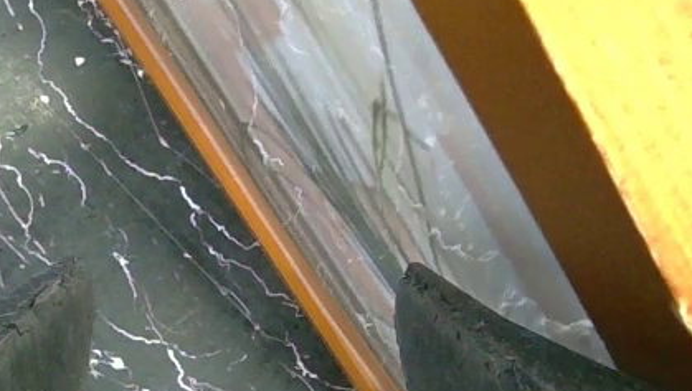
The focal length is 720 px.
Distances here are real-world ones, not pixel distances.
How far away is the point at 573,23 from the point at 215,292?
0.326 m

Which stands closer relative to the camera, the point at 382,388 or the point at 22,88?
the point at 22,88

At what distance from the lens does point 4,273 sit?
0.346m

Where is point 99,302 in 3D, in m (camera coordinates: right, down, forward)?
(-0.131, 0.057, 0.368)

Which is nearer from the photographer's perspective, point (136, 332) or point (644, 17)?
point (644, 17)

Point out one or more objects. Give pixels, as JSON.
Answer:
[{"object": "clear pane", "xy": [291, 61]}]

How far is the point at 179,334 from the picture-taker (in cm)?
38.7

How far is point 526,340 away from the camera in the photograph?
10.2 cm

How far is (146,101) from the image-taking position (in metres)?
0.371

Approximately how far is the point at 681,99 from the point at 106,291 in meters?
0.325

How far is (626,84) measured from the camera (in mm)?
97

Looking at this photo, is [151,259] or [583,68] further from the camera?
[151,259]

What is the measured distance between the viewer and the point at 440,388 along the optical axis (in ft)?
0.380

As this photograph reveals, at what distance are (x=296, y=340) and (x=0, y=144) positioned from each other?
19.7 centimetres

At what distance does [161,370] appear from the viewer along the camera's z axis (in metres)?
0.384

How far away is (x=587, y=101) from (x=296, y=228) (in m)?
0.319

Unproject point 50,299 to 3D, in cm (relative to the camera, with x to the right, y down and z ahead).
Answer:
(-4.9, 1.7, 11.3)

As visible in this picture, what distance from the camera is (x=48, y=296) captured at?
0.112 m
